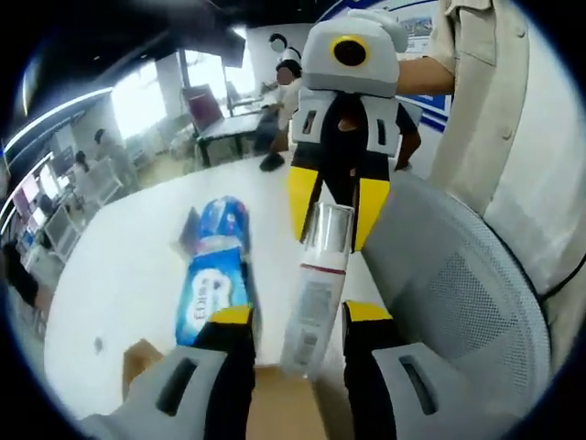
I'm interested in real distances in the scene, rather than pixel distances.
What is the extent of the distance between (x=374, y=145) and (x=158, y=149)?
207.71 inches

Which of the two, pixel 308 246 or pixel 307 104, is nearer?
pixel 308 246

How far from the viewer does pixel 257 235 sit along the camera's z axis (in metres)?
0.396

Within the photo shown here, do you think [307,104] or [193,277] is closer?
[307,104]

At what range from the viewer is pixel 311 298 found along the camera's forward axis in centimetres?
11.1

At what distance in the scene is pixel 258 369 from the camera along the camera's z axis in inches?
5.45

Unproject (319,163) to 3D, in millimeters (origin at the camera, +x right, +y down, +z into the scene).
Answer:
(13, -37, 128)

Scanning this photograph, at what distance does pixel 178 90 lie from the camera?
310.8 centimetres

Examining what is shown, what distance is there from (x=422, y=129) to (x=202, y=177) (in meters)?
1.778

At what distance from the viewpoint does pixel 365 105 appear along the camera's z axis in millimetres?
133

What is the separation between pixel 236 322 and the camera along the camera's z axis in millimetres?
84

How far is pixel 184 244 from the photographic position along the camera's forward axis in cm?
32.8

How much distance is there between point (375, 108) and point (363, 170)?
6.2 centimetres

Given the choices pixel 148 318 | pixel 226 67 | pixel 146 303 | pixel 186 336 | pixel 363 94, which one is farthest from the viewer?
pixel 226 67

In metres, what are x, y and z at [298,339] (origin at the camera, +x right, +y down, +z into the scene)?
(-0.001, 0.078, 0.107)

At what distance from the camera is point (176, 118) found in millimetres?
3388

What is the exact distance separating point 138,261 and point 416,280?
602 mm
